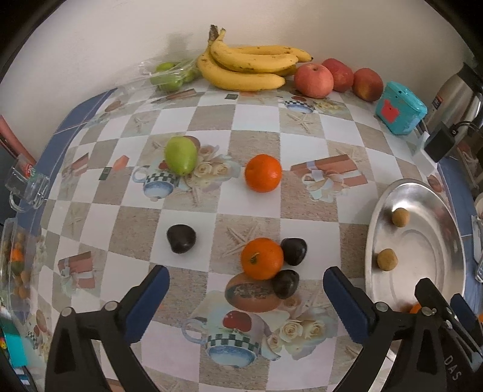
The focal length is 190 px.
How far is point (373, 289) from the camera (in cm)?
15.1
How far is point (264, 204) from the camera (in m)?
0.196
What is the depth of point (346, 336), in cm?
13.7
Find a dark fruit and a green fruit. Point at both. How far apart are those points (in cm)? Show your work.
Dark fruit: at (181, 237), depth ≈ 16.4 cm
Green fruit: at (180, 150), depth ≈ 18.9 cm
Gap in the image plane ≈ 9.3 cm
Depth gap = 18.9 − 16.4 = 2.5 cm
Distance = √(gap in the image plane² + depth gap²) = √(9.3² + 2.5²) = 9.6 cm
